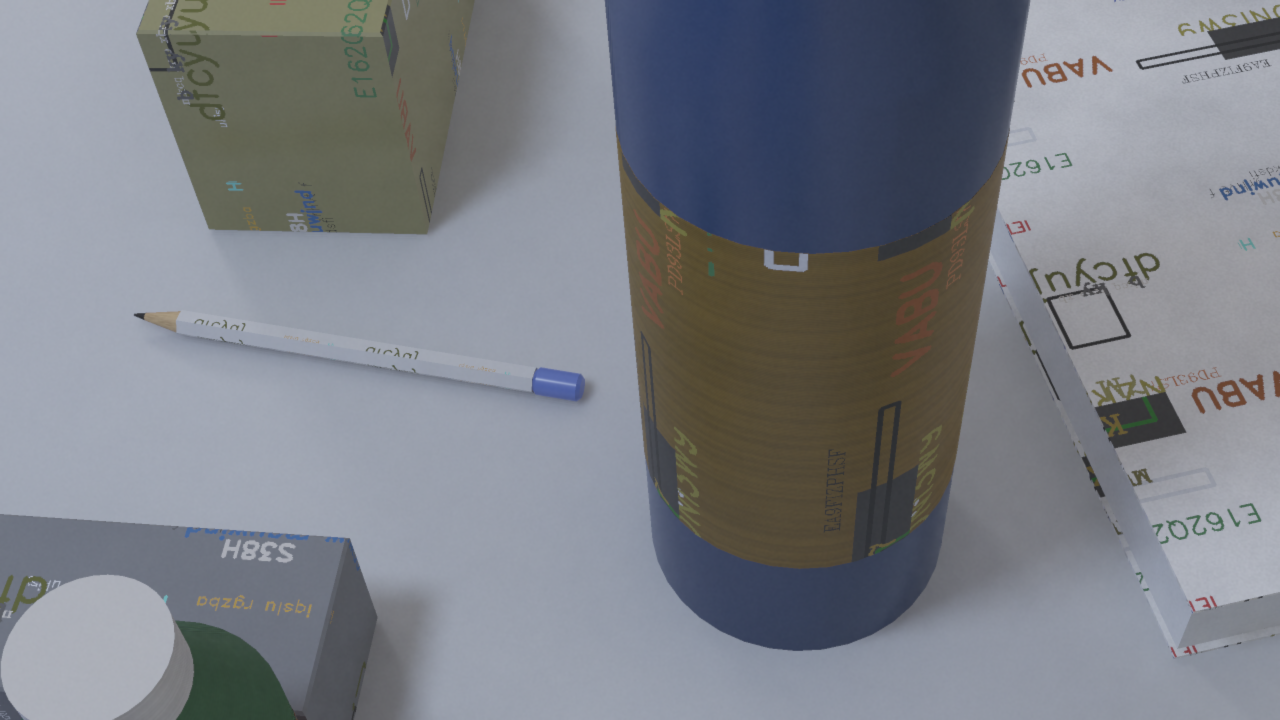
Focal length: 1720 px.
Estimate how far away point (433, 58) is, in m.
0.521
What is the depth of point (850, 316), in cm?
32.4
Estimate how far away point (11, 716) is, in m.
0.399
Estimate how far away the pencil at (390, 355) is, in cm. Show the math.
Actual span ≈ 13.6 cm
Opposite edges: (134, 313), (583, 388)
Span in the image = √((583 − 134)² + (388 − 313)²) = 455 px
Depth = focal length × actual span ÷ span in the image = 1720 × 13.6 ÷ 455 = 51.4 cm
